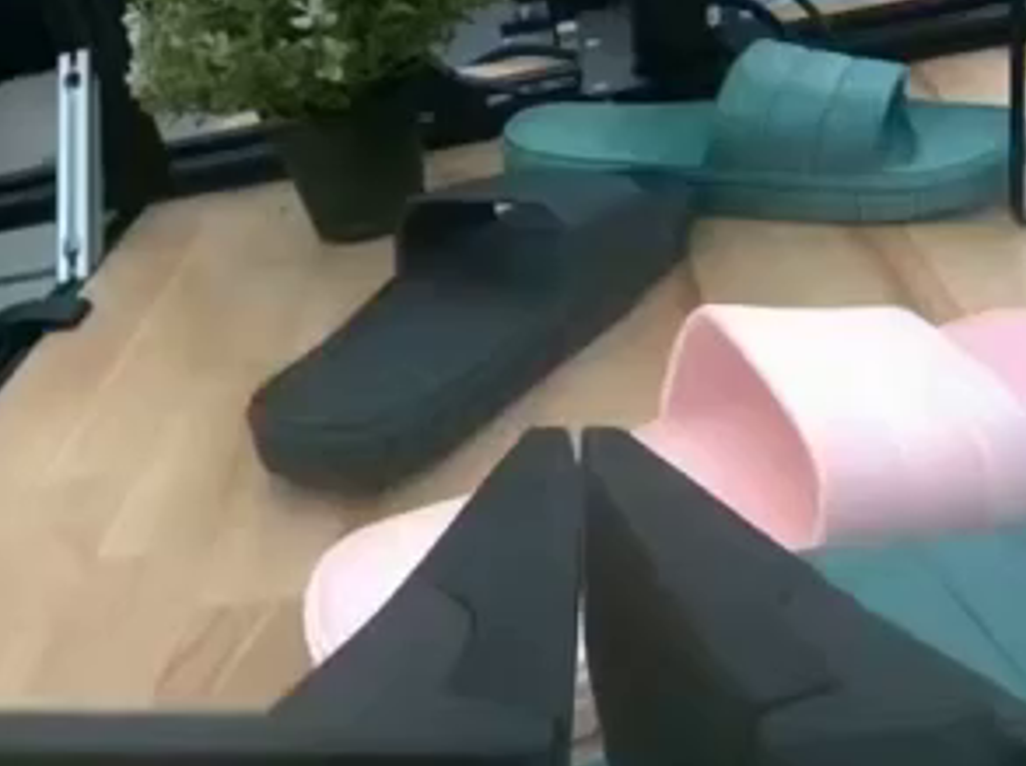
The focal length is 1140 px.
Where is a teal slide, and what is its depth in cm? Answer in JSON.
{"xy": [814, 145], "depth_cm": 50.9}
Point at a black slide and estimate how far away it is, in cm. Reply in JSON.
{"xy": [541, 246], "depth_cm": 44.7}
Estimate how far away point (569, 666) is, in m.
0.064
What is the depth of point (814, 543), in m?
0.296
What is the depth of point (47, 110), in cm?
74.0
